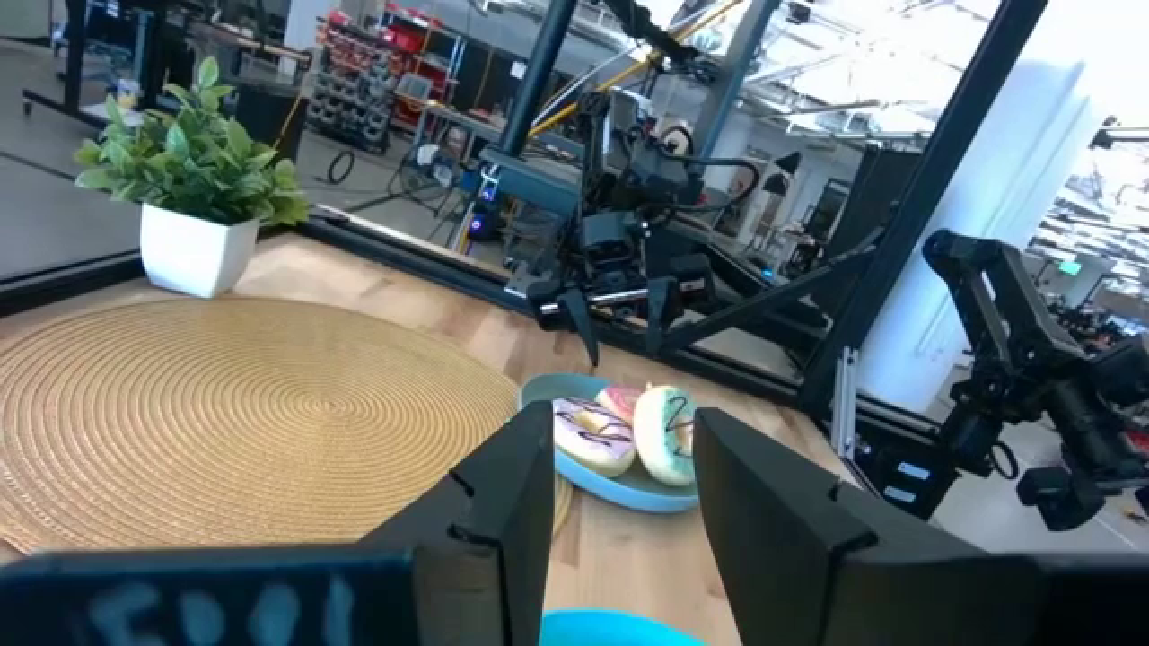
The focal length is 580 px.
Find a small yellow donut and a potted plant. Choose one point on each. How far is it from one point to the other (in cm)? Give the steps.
Small yellow donut: pixel (665, 406), depth ≈ 44.3 cm
Potted plant: pixel (182, 164), depth ≈ 44.3 cm
Gap across the image ≈ 41.5 cm
Depth gap = 44.3 - 44.3 = 0.0 cm
Straight-line distance = √(gap across the image² + depth gap²) = √(41.5² + 0.0²) = 41.5 cm
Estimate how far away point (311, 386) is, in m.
0.407
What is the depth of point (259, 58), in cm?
327.6
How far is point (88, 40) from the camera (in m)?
3.020
